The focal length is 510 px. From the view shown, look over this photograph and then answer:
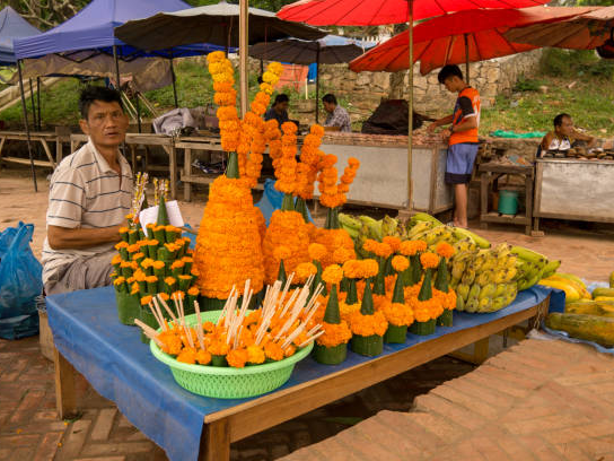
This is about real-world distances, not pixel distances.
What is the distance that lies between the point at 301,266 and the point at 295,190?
35 centimetres

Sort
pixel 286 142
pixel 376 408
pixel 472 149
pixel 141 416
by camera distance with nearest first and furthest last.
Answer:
pixel 141 416, pixel 286 142, pixel 376 408, pixel 472 149

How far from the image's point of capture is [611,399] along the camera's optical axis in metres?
2.17

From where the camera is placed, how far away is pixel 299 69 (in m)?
16.6

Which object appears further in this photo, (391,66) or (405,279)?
(391,66)

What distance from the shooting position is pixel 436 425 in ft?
6.09

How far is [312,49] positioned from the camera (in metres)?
10.8

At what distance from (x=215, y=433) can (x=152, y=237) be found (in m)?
0.75

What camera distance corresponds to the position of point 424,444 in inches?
68.7

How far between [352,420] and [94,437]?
1183mm

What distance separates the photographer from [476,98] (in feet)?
19.9

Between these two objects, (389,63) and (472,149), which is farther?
(389,63)

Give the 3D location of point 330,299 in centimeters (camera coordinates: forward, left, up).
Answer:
(169, -8, -23)

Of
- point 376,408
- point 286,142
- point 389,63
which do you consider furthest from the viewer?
point 389,63

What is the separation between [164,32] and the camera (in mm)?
7562

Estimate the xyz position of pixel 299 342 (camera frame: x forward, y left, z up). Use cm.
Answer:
(152, 2, -34)

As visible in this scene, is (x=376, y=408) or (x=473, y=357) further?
(x=473, y=357)

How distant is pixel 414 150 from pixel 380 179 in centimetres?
66

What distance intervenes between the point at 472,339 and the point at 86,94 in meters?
2.33

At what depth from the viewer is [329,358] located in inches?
65.9

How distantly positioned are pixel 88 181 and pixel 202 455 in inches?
70.6

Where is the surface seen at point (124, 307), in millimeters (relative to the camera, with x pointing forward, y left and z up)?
(1869, 670, -284)

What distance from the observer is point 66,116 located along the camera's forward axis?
1740cm
